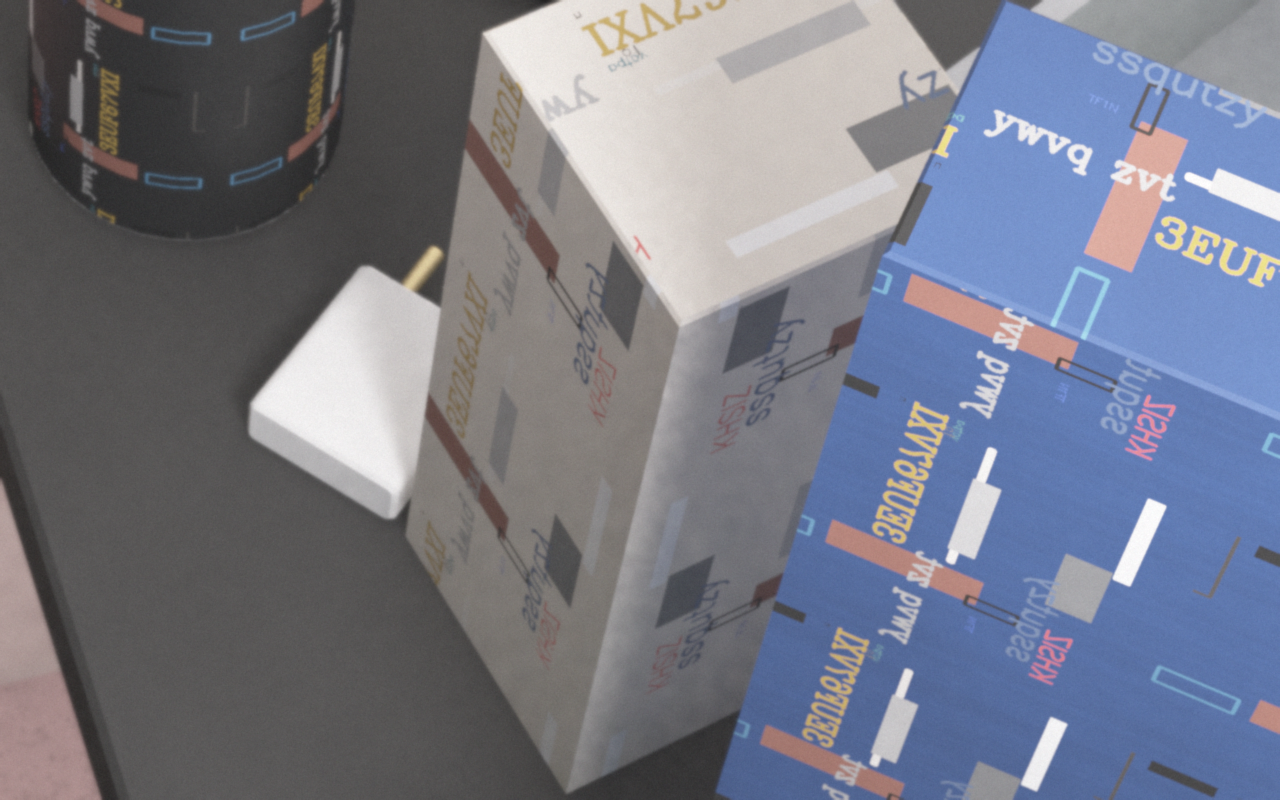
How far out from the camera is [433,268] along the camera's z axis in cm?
101.4

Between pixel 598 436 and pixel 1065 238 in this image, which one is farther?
pixel 598 436

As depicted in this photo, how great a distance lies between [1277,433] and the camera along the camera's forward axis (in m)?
0.650

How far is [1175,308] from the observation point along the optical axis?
2.145ft

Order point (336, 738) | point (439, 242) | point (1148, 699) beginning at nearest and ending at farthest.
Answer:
point (1148, 699) < point (336, 738) < point (439, 242)

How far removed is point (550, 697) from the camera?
37.02 inches

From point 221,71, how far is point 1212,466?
1.162ft

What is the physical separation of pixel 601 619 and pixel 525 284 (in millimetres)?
79

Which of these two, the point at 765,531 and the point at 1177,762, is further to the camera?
the point at 765,531

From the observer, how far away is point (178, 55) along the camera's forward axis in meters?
0.951

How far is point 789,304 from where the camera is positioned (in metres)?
0.809

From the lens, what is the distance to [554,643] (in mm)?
924

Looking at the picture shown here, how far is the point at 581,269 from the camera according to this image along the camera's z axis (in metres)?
0.823

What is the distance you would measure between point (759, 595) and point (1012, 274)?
0.277 m

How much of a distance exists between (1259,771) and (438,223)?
35.3cm

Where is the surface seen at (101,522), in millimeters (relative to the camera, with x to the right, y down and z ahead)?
(-121, 27, 979)

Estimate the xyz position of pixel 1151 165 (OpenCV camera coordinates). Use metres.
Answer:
(0.078, -0.036, 0.667)
